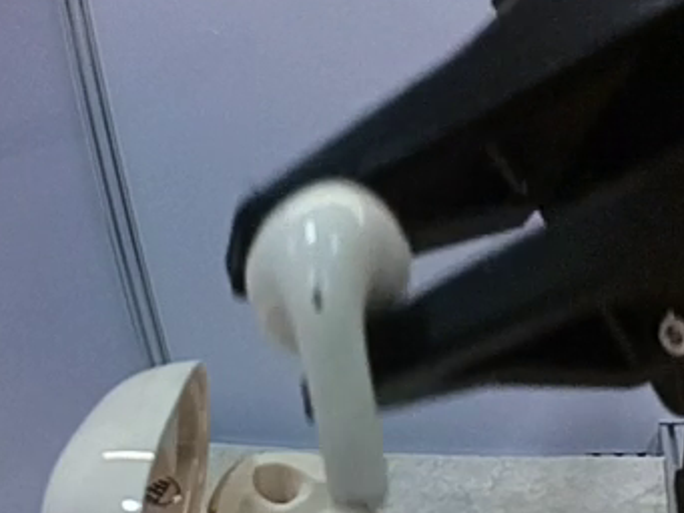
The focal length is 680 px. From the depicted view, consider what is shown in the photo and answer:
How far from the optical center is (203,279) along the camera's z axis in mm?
973

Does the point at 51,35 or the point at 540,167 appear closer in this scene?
the point at 540,167

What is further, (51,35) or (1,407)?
(51,35)

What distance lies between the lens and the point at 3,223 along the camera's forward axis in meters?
0.773

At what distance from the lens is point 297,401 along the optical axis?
0.977 metres

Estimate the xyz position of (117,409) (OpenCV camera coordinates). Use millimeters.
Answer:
(-28, 19, 82)

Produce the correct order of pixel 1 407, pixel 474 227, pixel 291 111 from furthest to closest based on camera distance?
pixel 291 111 → pixel 1 407 → pixel 474 227

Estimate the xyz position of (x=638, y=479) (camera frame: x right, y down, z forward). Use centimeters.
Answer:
(34.6, 24.9, 70.7)

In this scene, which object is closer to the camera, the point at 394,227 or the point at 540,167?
the point at 394,227

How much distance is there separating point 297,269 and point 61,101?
937 mm

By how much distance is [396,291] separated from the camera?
0.069m

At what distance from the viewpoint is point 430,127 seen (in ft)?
0.243

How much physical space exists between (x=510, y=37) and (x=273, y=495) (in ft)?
0.224

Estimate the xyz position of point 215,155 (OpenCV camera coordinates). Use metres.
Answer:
(-0.170, -0.139, 0.909)

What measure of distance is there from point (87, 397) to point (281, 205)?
91.5 cm

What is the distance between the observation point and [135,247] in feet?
3.256

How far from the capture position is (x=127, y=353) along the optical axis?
3.236 ft

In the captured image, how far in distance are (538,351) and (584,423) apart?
80.7 centimetres

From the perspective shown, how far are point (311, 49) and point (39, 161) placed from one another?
38.7 centimetres

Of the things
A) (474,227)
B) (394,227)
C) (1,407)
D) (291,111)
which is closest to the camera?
(394,227)

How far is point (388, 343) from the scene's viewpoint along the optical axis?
68 millimetres

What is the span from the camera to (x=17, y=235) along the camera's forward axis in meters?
0.795

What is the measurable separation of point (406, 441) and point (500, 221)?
0.842 m
